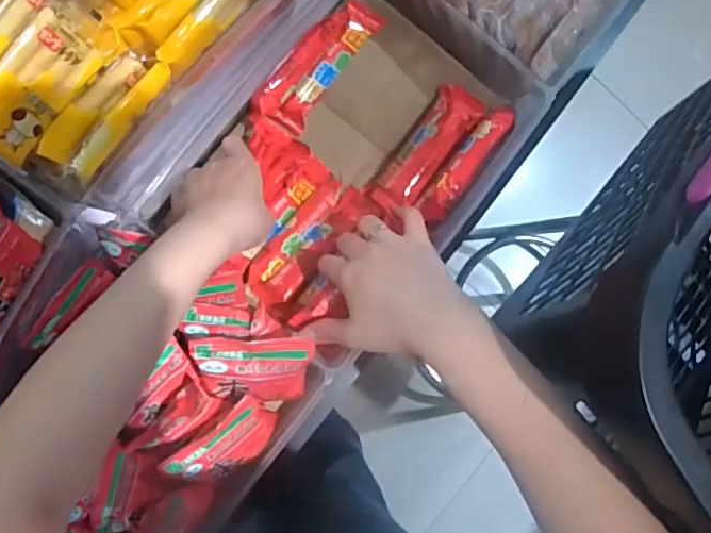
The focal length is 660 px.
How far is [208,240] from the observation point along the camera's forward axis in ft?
1.350

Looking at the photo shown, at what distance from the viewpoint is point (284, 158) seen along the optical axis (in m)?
0.542

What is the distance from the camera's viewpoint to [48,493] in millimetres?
282

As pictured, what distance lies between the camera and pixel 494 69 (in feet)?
1.879

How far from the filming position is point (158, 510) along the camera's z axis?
45.2 cm

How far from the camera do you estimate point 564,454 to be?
1.203 ft

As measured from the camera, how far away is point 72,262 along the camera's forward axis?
0.464 metres

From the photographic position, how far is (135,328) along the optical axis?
1.138 feet

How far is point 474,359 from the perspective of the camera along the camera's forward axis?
0.398 meters

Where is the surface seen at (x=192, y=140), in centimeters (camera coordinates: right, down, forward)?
(-13.1, -10.6, 52.0)
